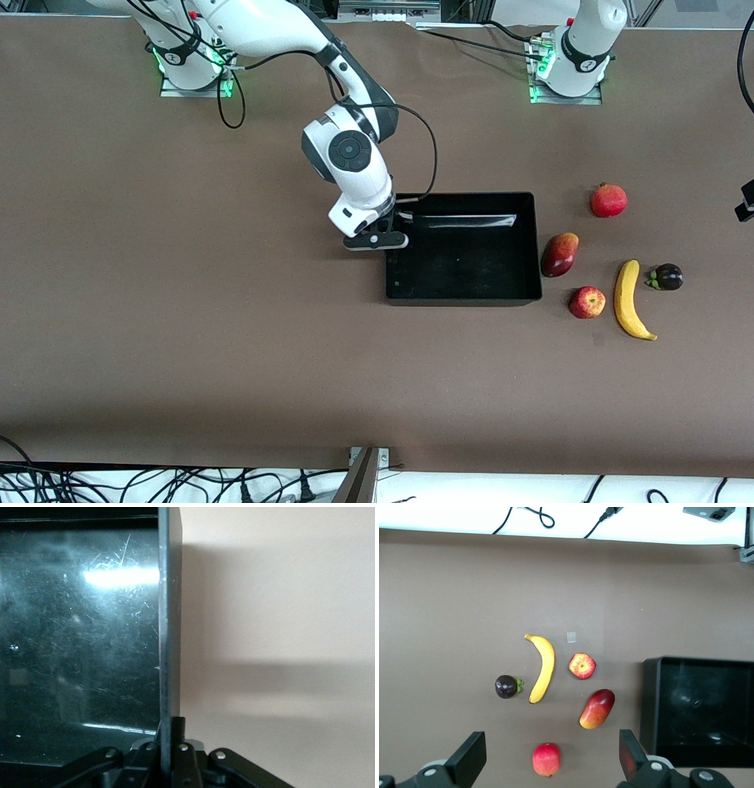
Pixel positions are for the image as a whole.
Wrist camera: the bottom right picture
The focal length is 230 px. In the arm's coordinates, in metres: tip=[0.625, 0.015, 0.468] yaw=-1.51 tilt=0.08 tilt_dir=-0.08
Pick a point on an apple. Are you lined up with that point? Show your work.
Apple: at (582, 665)
Where the gripper would land: (563, 670)
Gap right in the picture ~ 0.050 m
Gap up in the picture ~ 0.019 m
Picture right, in the arm's axes = (cos(yaw), sin(yaw)) = (cos(-1.51), sin(-1.51)) = (0.061, -0.998)
Picture up, in the arm's axes = (-sin(yaw), cos(yaw)) = (0.998, 0.061)
Move = gap right * picture right + gap up * picture up = 0.050 * (0.061, -0.998) + 0.019 * (0.998, 0.061) = (0.022, -0.049) m
Target = tip + move = (0.625, 0.015) + (0.022, -0.049) = (0.647, -0.034) m
Distance to move = sqrt(0.022**2 + (-0.049)**2) = 0.054 m
Lined up (within 0.02 m)? 0.054 >= 0.02, so no
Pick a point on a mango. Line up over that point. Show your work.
Mango: at (597, 709)
Where the gripper would land: (563, 670)
Gap right in the picture ~ 0.089 m
Gap up in the picture ~ -0.098 m
Picture right, in the arm's axes = (cos(yaw), sin(yaw)) = (cos(-1.51), sin(-1.51)) = (0.061, -0.998)
Picture up, in the arm's axes = (-sin(yaw), cos(yaw)) = (0.998, 0.061)
Move = gap right * picture right + gap up * picture up = 0.089 * (0.061, -0.998) + (-0.098) * (0.998, 0.061) = (-0.092, -0.095) m
Target = tip + move = (0.625, 0.015) + (-0.092, -0.095) = (0.533, -0.080) m
Distance to move = sqrt((-0.092)**2 + (-0.095)**2) = 0.132 m
Already lined up (within 0.02 m)? 0.132 >= 0.02, so no
